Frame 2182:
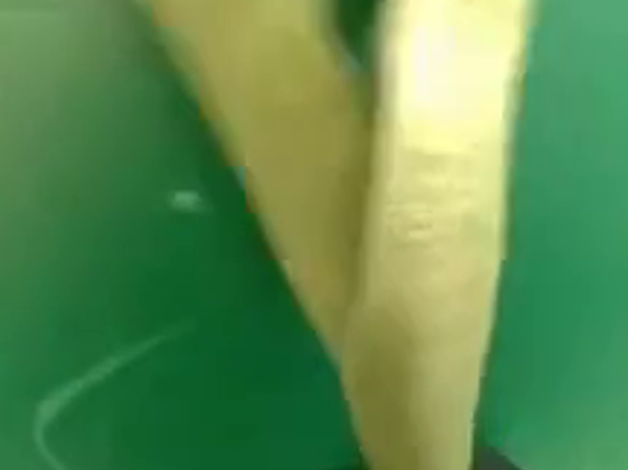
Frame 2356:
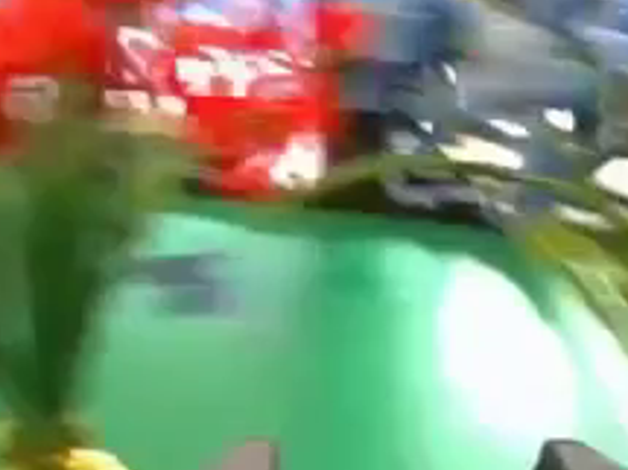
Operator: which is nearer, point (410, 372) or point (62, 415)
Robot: Point (62, 415), by the look of it.
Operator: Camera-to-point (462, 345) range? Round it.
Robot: 62 centimeters or so.
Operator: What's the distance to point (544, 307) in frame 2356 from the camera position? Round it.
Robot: Close to 67 centimeters.
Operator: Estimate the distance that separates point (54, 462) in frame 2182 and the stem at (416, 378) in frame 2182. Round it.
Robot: It's about 4 centimeters.
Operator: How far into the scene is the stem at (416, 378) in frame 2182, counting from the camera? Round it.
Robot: 10 centimeters, roughly.
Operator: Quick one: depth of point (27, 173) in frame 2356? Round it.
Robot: Depth: 25 centimeters.
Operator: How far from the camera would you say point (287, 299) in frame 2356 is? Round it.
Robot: About 67 centimeters.
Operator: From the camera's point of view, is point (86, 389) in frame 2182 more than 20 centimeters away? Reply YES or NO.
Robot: NO
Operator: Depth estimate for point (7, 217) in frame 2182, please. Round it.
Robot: It's 9 centimeters away.
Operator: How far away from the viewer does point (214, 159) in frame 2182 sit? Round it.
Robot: Close to 9 centimeters.
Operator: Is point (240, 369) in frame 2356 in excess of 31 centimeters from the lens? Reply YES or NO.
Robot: YES
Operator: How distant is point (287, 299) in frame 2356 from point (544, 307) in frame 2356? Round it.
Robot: Straight line: 18 centimeters.
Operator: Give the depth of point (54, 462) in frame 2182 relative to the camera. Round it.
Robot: Roughly 10 centimeters from the viewpoint.
